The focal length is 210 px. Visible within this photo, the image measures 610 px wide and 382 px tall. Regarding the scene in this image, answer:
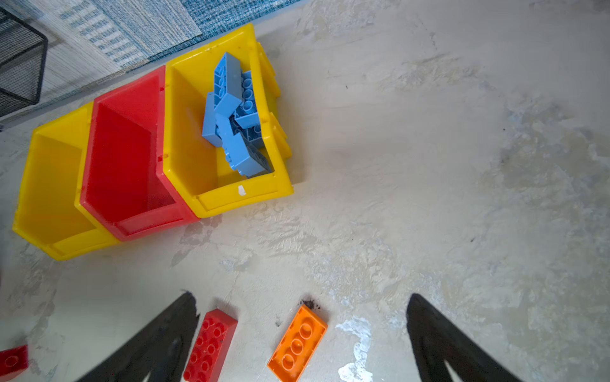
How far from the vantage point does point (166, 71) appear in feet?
0.863

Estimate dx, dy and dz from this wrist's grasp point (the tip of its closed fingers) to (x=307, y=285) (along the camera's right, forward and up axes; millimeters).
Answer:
(6, 143, -48)

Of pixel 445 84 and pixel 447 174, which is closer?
pixel 447 174

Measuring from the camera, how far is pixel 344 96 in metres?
0.280

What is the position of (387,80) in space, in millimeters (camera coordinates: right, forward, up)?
(109, 270, 128)

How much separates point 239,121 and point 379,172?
173 mm

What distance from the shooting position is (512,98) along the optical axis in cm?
22.8

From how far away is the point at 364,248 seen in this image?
230 millimetres

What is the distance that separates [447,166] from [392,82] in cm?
11.7

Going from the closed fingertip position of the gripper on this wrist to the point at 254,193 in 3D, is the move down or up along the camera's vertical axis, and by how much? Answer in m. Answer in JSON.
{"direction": "up", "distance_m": 0.046}

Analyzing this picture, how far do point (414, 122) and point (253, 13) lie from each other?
1.105ft

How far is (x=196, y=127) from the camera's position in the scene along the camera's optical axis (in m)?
0.277

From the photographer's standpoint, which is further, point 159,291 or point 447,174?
point 159,291

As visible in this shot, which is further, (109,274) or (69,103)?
(69,103)

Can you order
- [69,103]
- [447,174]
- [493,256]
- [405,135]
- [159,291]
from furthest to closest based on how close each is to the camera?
[69,103], [159,291], [405,135], [447,174], [493,256]

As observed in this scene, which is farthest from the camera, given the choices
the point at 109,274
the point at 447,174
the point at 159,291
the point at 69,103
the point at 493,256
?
the point at 69,103

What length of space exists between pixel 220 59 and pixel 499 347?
1.296 ft

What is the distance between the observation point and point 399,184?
237 mm

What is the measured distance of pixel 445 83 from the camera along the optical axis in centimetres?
25.0

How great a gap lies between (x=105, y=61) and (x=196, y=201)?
0.421m

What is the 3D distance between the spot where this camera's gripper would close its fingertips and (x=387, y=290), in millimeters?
154

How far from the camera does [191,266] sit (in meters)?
0.283

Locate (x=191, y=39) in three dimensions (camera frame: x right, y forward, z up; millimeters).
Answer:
(-212, 412, 269)

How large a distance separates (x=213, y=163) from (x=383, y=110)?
0.230 m

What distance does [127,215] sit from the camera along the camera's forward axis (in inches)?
11.40

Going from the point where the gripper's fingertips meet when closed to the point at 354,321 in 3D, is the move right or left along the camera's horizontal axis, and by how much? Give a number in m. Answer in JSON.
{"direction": "right", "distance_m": 0.053}

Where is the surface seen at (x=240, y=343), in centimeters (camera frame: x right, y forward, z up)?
(-6.9, 24.3, -16.3)
